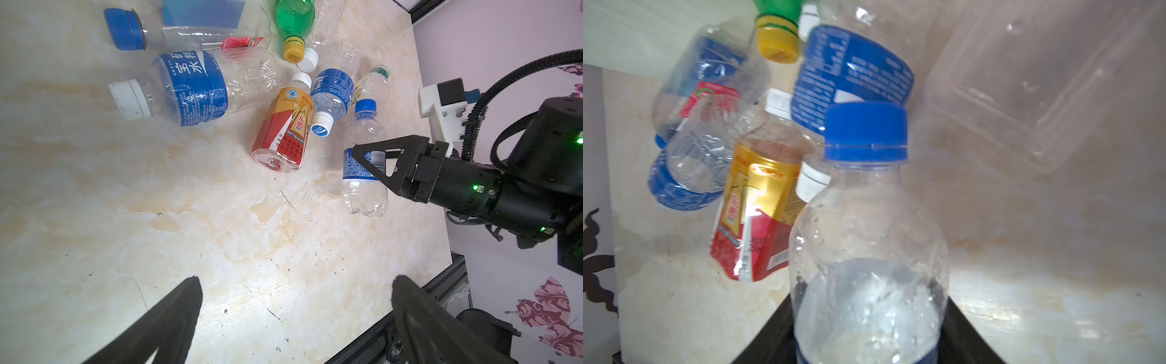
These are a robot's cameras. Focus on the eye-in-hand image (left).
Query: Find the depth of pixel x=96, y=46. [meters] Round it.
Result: Pixel x=96, y=46 sits about 0.20 meters away.
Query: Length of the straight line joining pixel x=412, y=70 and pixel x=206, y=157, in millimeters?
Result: They're about 615 millimeters apart.
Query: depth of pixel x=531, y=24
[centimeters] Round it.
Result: 47 centimeters from the camera.
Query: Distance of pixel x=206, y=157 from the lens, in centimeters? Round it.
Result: That's 24 centimeters.
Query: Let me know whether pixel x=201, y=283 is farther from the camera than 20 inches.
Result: no
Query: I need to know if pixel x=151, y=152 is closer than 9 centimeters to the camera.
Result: no
